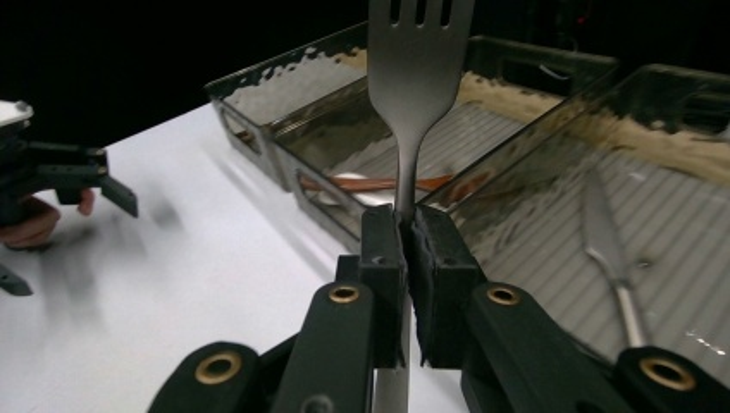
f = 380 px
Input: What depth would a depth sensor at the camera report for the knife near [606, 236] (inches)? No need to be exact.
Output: approx. 10 in
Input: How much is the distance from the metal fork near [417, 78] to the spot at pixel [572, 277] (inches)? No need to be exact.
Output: approx. 9 in
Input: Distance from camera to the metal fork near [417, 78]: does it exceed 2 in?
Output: yes
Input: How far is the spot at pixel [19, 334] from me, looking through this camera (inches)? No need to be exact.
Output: approx. 12 in
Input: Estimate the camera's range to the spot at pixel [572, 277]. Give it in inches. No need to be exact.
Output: approx. 10 in
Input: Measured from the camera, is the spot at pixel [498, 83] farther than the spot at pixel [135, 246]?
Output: yes
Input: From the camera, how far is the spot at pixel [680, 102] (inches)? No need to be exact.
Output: approx. 11 in
